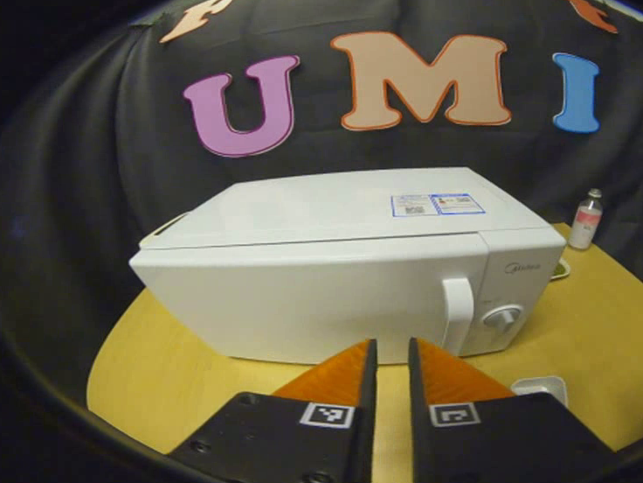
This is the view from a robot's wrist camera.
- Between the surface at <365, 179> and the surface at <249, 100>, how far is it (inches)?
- 14.8 inches
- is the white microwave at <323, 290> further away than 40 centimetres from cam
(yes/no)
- no
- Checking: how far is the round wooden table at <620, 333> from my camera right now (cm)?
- 21.8 centimetres
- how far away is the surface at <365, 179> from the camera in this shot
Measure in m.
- 0.359 metres
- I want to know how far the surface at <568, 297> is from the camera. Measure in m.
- 0.335 metres
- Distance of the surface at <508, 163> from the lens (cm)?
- 48.9 centimetres
